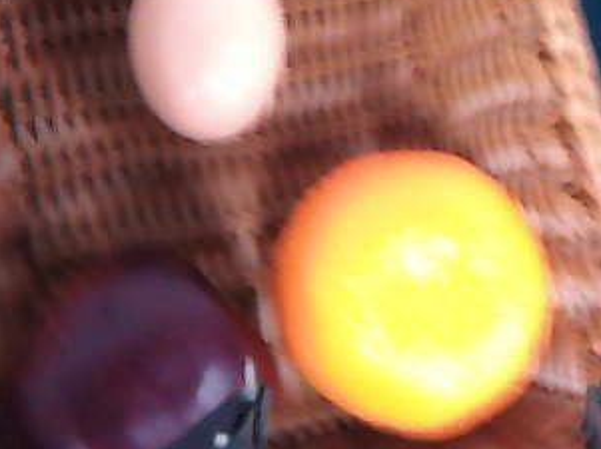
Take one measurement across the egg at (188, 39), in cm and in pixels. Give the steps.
True size ~ 4.3 cm
Opposite edges: (128, 39), (284, 39)
Size in pixels = 284 - 128 = 156 px
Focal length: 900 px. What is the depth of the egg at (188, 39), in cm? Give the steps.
Distance = focal length * true size / size in pixels = 900 * 4.3 / 156 = 24.8 cm
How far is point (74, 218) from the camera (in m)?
0.27
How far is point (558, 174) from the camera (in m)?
0.27
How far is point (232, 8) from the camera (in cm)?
25.6
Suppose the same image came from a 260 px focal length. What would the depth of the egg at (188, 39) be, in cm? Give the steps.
Distance = focal length * true size / size in pixels = 260 * 4.3 / 156 = 7.2 cm
